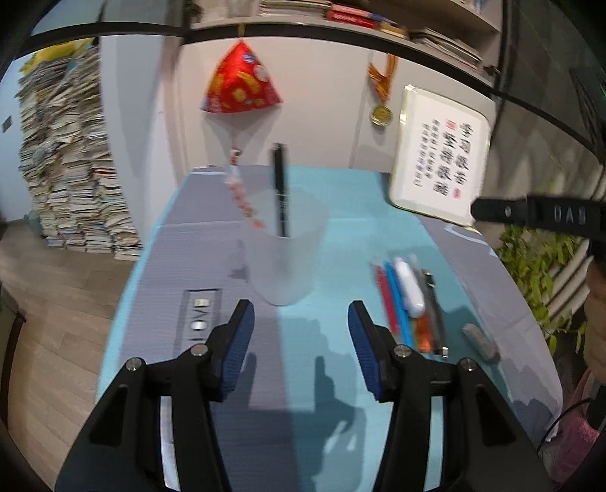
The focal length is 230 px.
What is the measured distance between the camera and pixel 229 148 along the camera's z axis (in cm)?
61.3

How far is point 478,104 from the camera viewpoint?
0.513 m

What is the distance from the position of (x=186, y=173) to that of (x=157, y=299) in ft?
1.863

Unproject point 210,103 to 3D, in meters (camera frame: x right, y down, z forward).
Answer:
(-0.232, -0.354, 0.457)

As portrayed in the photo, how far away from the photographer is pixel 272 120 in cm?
57.0

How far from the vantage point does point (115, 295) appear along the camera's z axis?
2.349ft

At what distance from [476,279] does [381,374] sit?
322mm

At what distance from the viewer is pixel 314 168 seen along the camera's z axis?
0.468 metres

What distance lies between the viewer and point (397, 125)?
0.593m

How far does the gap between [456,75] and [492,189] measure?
0.488 meters

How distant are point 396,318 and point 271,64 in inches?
24.33

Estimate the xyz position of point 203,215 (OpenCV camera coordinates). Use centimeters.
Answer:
(-15.0, -4.7, 32.1)

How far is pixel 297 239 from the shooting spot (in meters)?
0.170

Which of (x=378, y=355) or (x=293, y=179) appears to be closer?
(x=378, y=355)

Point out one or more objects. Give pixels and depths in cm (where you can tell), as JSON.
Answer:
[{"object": "frosted cup", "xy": [284, 250], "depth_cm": 17.5}, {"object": "flat ruler", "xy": [199, 321], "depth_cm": 20.2}, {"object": "grey eraser", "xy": [480, 341], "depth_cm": 19.3}, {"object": "framed calligraphy board", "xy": [439, 163], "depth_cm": 35.1}, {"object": "blue-grey mat", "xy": [303, 341], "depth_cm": 20.3}, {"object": "red-patterned pencil", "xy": [242, 196]}]

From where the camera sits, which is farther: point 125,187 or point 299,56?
point 125,187

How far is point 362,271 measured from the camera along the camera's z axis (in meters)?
0.275
